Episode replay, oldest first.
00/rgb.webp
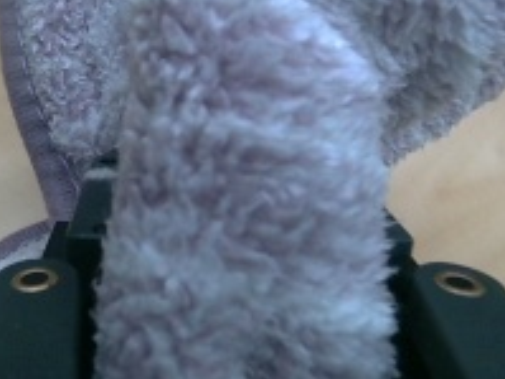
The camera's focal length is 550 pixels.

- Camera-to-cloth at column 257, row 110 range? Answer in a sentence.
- It's 0.067 m away.
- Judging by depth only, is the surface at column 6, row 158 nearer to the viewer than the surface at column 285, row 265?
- no
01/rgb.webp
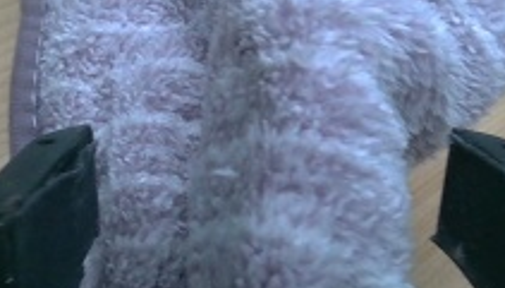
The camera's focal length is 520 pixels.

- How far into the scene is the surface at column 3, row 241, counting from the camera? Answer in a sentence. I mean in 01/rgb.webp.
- That's 0.062 m.
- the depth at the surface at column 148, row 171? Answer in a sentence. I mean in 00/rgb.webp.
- That's 0.070 m.
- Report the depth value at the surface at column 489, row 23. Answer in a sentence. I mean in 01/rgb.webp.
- I'd estimate 0.085 m.
